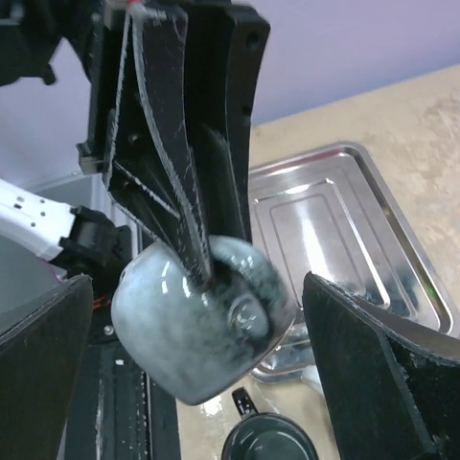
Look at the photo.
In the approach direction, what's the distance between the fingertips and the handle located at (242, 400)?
Looks like 3.5 cm.

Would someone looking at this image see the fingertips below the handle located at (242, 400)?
No.

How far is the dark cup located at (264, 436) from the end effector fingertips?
Close to 28.6 cm.

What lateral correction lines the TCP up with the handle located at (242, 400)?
About 4.5 cm right.

